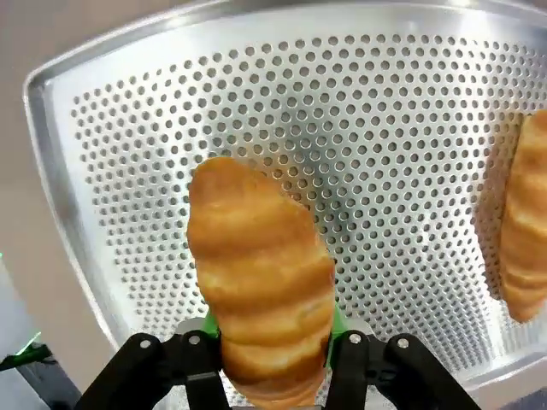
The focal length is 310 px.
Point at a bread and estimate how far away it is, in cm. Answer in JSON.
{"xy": [265, 265], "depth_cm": 9.9}
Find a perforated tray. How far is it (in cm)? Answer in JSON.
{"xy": [382, 111], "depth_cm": 14.5}
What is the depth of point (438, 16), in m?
0.122
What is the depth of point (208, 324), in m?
0.114
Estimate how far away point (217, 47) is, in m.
0.135
